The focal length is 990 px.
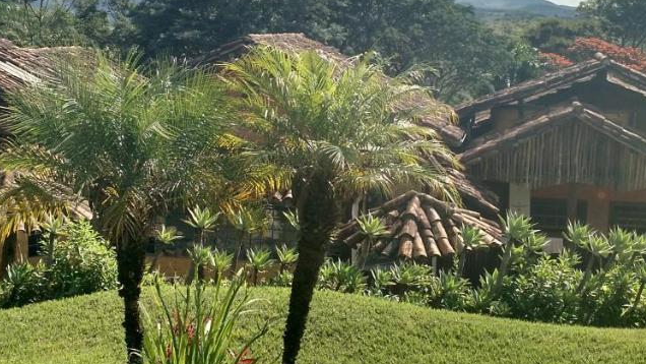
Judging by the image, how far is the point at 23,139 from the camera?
1012 cm

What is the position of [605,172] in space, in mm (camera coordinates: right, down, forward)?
(5684, -195, 19543)

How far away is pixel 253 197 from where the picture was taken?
11.0m

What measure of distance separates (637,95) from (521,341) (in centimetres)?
1453

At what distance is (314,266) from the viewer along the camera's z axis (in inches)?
384

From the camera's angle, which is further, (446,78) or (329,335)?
(446,78)

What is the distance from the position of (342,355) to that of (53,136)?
4.74 m

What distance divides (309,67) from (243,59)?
86 centimetres

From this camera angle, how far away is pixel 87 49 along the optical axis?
38.7ft

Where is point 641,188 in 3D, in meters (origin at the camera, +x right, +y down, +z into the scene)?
(6.37, 0.13, 19.42)

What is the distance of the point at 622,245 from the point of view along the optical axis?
1450cm

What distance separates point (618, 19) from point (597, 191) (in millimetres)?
52666

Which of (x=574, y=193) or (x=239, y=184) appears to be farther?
(x=574, y=193)

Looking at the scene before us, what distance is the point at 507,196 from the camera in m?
21.1

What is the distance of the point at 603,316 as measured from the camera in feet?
46.9

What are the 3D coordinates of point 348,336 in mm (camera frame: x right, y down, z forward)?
(339, 1985, 12742)

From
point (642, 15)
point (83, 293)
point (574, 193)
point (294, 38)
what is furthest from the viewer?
point (642, 15)

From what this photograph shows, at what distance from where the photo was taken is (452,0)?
5738 centimetres

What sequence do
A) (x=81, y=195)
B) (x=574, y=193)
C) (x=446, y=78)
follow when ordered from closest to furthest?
1. (x=81, y=195)
2. (x=574, y=193)
3. (x=446, y=78)

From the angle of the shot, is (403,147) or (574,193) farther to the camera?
(574,193)

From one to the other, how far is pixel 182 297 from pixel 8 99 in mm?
3895

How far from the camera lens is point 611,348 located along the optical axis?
12.1 m

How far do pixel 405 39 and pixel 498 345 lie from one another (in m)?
40.5
